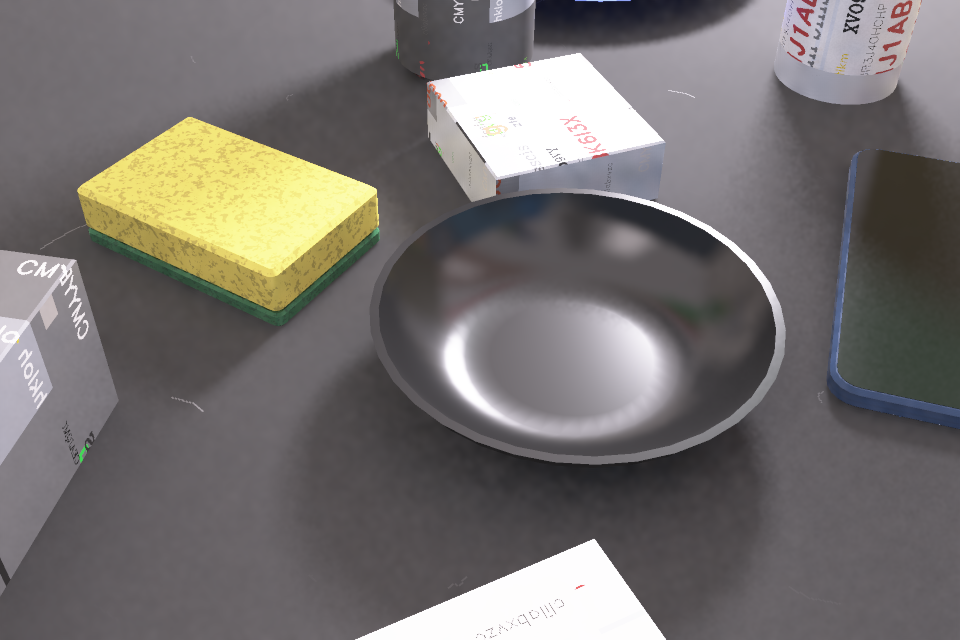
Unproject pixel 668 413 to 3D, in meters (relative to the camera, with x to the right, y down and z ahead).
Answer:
(0.060, 0.030, 0.349)

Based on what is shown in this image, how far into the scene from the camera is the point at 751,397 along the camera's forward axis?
1.069 feet

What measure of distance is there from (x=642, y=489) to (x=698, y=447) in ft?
0.085

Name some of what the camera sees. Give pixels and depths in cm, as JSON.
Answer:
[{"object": "box", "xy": [542, 131], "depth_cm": 43.0}, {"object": "bowl", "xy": [577, 327], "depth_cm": 38.1}]

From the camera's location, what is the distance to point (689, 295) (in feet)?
1.262

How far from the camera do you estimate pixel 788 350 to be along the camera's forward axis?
37.9 centimetres

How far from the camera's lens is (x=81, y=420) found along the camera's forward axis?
0.334 meters

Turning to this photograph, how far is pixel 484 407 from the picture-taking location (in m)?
0.351

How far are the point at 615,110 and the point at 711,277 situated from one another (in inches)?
3.78

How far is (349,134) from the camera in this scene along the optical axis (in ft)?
1.572

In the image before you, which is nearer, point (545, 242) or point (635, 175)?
point (545, 242)

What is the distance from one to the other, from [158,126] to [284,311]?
0.486 feet

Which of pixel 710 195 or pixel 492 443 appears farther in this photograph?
pixel 710 195

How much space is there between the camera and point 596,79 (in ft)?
1.513

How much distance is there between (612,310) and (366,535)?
12.4 centimetres

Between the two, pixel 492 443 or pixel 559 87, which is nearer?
pixel 492 443

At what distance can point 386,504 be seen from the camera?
327mm

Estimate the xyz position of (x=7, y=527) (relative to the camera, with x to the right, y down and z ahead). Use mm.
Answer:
(-129, 57, 300)
